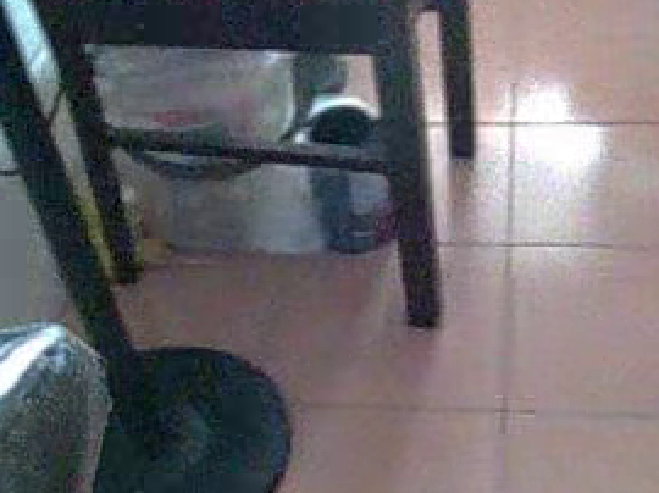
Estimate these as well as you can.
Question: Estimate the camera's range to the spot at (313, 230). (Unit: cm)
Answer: Approx. 125.1 cm

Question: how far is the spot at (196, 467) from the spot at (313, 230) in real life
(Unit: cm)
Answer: Approx. 36.7 cm

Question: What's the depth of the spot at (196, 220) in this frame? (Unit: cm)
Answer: Approx. 124.7 cm

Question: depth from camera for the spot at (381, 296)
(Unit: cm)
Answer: Approx. 120.4 cm

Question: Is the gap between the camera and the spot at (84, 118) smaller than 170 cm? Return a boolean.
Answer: True

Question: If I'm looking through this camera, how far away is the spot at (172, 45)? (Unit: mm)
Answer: Approx. 988 mm

